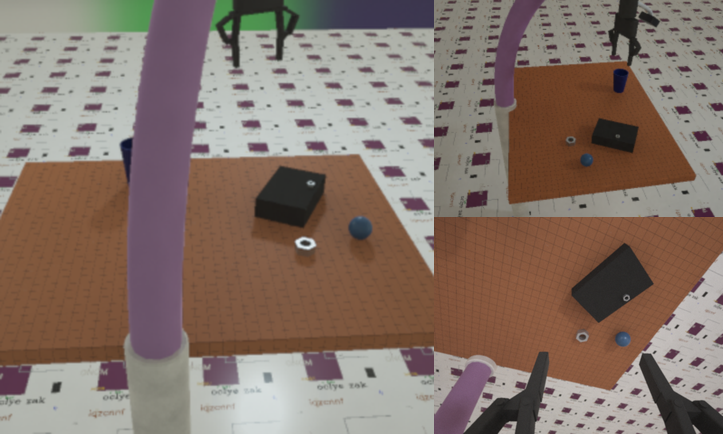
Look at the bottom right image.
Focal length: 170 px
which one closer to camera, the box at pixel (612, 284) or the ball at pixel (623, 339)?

the box

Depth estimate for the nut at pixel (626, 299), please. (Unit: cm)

roughly 37 centimetres

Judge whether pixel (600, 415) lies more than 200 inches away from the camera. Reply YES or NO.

NO

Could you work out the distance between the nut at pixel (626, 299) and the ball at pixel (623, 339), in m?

roughly 0.12 metres

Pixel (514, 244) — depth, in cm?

roughly 35 centimetres

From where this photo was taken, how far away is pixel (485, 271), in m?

roughly 0.38 metres

